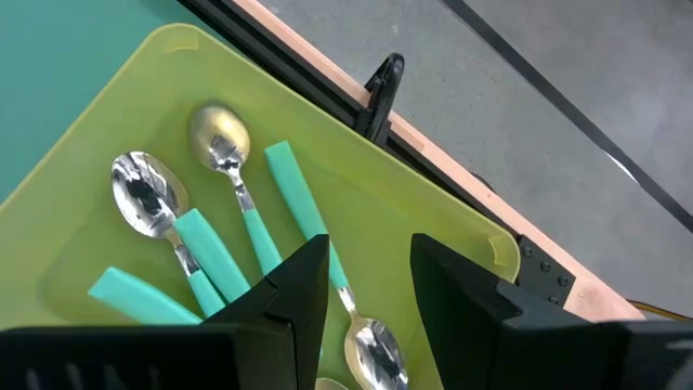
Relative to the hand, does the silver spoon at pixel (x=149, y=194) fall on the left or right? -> left
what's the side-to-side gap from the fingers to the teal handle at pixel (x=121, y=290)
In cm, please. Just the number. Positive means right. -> -13.7
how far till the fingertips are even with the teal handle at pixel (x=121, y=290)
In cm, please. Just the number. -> 7.0
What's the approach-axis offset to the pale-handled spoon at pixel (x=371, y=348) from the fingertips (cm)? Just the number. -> 8.9
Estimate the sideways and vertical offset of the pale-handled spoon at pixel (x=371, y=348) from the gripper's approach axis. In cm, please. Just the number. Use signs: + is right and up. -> (0.8, -12.3)
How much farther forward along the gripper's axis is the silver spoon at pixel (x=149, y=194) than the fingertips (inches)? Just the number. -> 3.9
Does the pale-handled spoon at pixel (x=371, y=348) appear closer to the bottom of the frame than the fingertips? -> yes
